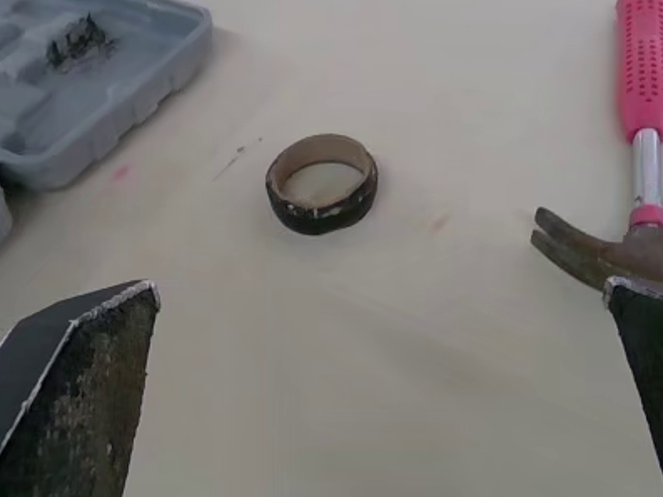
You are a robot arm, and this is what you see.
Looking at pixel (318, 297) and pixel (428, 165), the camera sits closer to pixel (318, 297).
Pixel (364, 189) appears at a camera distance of 0.234 m.
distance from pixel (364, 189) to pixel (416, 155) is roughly 0.033 m
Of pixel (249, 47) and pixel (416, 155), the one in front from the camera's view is pixel (416, 155).
